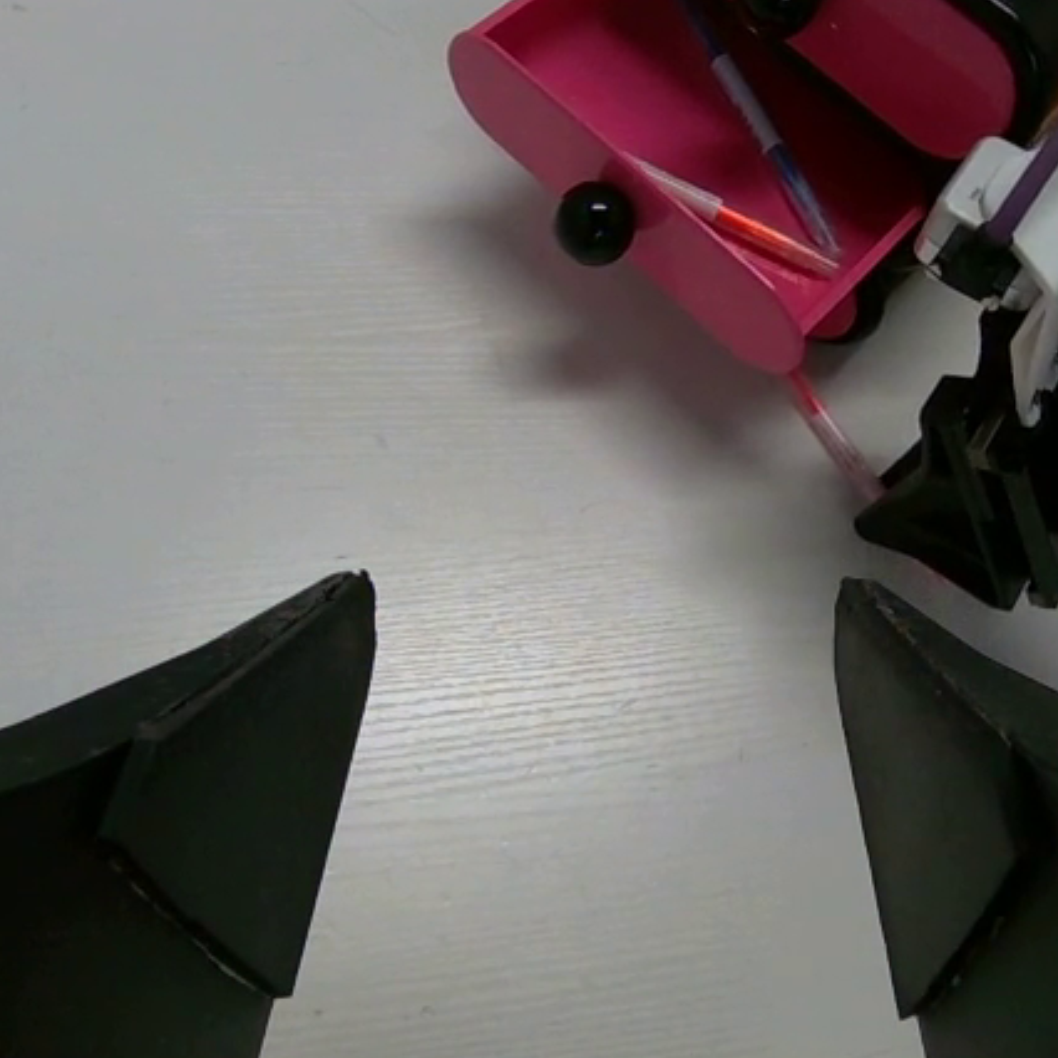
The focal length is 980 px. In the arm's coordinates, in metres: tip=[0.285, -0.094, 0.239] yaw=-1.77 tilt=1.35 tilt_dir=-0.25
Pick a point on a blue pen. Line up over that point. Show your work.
Blue pen: at (721, 63)
Where the gripper would land: (462, 812)
Gap right in the picture ≈ 0.073 m
Gap up in the picture ≈ 0.287 m
Picture right, in the arm's axes = (cos(yaw), sin(yaw)) = (cos(-1.77), sin(-1.77)) = (-0.198, -0.980)
Picture up, in the arm's axes = (-sin(yaw), cos(yaw)) = (0.980, -0.198)
Move = gap right × picture right + gap up × picture up = 0.073 × (-0.198, -0.980) + 0.287 × (0.980, -0.198) = (0.267, -0.128) m
Target = tip + move = (0.285, -0.094) + (0.267, -0.128) = (0.552, -0.222) m
Length of the move = √(0.267² + (-0.128)²) = 0.296 m
Already lined up (within 0.02 m)? 0.296 ≥ 0.02, so no
